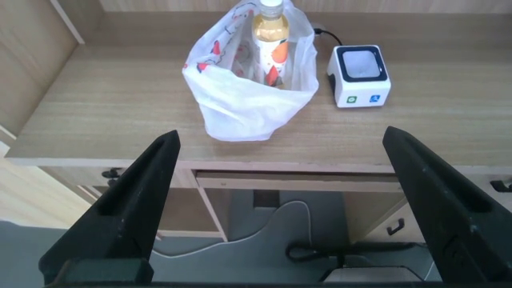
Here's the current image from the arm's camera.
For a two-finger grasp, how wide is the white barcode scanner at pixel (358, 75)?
4.4 inches
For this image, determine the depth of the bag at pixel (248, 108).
17.0 inches
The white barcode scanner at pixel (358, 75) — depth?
19.7 inches
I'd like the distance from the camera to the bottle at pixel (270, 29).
17.4 inches
